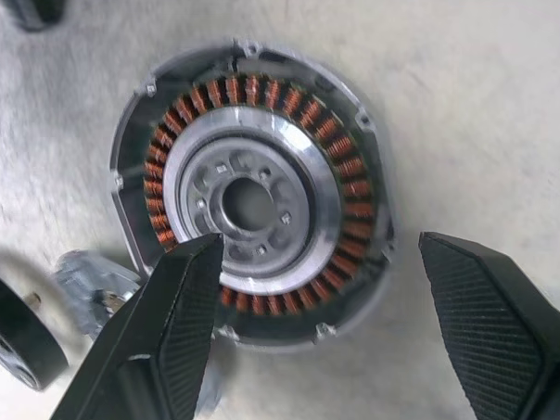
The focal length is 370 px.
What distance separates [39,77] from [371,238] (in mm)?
155

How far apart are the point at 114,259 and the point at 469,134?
15.9 centimetres

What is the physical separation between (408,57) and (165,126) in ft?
0.27

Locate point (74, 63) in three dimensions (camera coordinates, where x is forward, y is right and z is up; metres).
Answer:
(0.148, -0.083, 0.060)

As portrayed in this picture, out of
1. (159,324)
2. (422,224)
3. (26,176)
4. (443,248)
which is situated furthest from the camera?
(26,176)

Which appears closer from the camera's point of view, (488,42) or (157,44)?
(488,42)

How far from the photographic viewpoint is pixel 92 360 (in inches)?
2.31

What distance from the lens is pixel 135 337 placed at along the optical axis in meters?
0.06

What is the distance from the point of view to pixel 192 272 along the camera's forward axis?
75 mm

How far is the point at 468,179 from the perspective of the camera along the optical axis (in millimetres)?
106

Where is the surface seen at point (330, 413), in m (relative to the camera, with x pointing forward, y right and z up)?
(0.157, 0.022, -0.089)

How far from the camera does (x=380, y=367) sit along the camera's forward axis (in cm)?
13.7

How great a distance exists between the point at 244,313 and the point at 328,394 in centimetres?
5.6

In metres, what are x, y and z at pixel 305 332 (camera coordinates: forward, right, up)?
(0.124, 0.009, -0.042)

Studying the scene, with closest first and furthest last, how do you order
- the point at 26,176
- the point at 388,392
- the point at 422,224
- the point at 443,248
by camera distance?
1. the point at 443,248
2. the point at 422,224
3. the point at 388,392
4. the point at 26,176

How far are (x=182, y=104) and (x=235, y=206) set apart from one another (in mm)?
38

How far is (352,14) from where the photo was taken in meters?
0.10

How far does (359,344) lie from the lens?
137 millimetres

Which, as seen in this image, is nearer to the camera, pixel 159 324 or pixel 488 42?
pixel 159 324

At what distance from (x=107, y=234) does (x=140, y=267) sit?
0.04 metres

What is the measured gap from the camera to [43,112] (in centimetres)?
16.4

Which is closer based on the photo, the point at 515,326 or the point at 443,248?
the point at 515,326

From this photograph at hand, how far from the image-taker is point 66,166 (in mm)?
170
